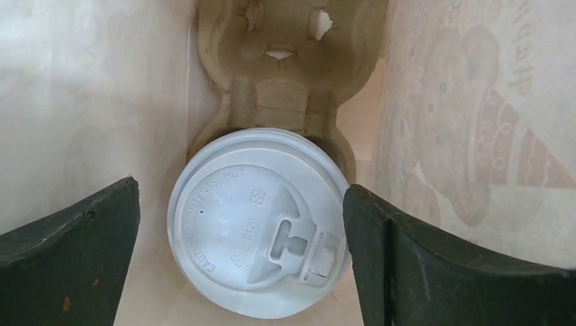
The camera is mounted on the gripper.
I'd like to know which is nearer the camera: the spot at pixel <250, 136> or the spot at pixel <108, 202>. The spot at pixel <108, 202> is in front.
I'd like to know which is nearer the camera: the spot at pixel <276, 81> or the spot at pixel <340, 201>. That would be the spot at pixel <340, 201>.
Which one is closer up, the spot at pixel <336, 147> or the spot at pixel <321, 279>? The spot at pixel <321, 279> is in front.
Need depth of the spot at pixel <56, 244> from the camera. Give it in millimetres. Estimated at 87 mm.
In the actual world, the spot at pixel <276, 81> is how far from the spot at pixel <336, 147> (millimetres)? They're about 56 mm apart.
